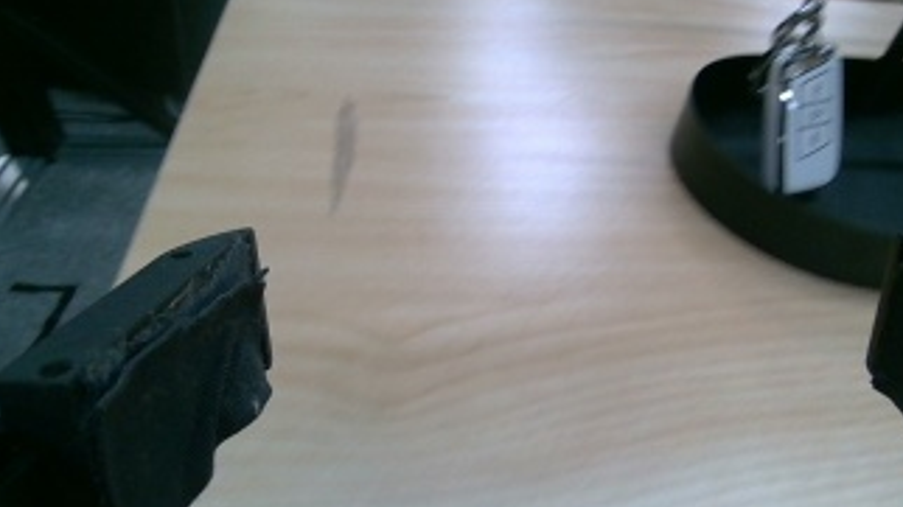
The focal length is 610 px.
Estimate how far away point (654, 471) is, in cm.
18.0
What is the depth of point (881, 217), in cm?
29.2
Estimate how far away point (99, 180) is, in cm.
121.4
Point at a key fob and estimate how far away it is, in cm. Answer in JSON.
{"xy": [803, 79], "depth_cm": 27.6}
